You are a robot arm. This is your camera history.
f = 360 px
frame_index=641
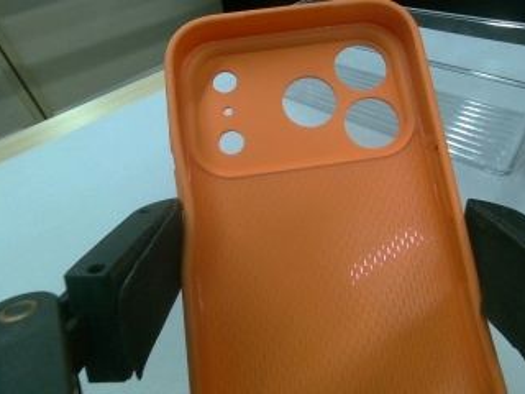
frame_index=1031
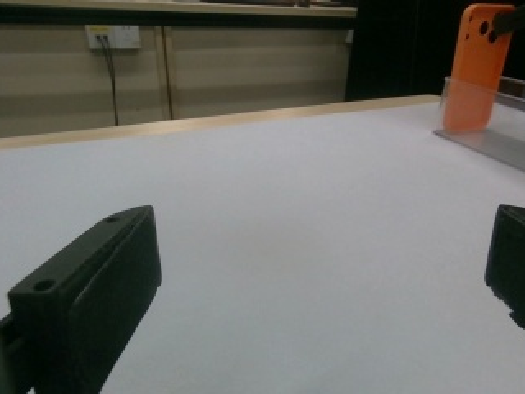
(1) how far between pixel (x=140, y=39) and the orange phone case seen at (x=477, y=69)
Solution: 123.9 centimetres
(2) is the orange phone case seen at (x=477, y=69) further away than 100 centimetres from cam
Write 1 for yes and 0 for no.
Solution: 0
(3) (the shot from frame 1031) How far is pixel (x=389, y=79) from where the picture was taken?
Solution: 150.2 centimetres
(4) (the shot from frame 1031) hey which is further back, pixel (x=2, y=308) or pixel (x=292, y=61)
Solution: pixel (x=292, y=61)
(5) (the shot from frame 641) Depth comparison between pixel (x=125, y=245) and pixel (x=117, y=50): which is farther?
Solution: pixel (x=117, y=50)
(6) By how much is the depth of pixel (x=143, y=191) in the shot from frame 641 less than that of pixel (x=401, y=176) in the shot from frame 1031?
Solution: 5.6 centimetres
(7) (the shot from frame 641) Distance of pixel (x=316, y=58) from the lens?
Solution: 10.2 centimetres
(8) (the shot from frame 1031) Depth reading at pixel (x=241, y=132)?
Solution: 43.1 centimetres
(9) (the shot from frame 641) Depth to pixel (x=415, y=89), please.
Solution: 9.3 centimetres
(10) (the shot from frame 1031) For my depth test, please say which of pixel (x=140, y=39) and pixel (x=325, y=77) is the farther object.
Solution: pixel (x=325, y=77)
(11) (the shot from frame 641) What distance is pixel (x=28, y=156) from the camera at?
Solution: 35.7 centimetres
